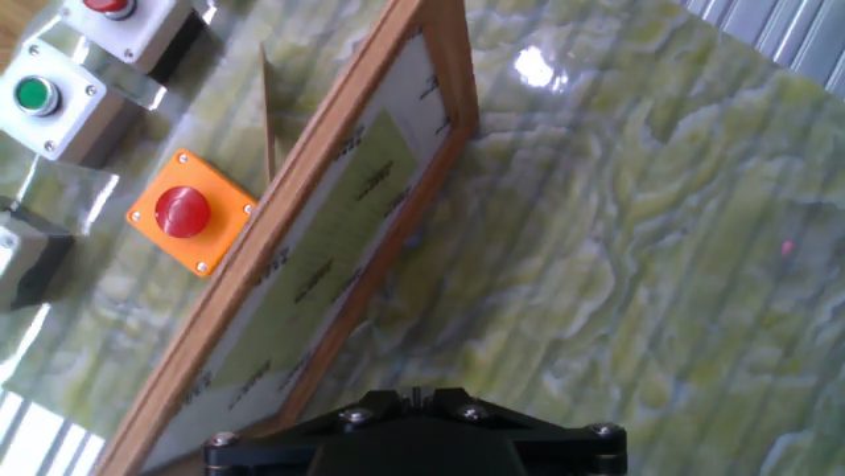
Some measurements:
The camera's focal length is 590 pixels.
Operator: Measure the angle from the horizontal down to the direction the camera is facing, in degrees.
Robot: 88
